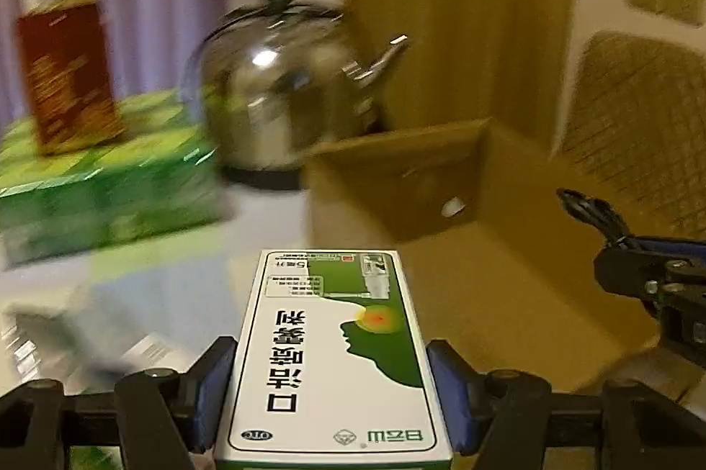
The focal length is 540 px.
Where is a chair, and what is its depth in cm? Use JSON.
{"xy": [668, 120], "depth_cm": 74.3}
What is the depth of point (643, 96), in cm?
78.2
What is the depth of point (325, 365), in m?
0.13
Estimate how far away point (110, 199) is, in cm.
53.7
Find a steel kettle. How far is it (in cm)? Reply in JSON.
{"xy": [287, 85], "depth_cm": 64.5}
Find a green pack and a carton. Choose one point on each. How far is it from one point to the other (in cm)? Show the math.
Green pack: pixel (106, 186), depth: about 53.0 cm
Carton: pixel (336, 350), depth: about 14.0 cm
Gap across the image: about 25.2 cm
Depth gap = 53.0 - 14.0 = 39.0 cm
Total distance = sqrt(gap across the image^2 + depth gap^2) = sqrt(25.2^2 + 39.0^2) = 46.4 cm
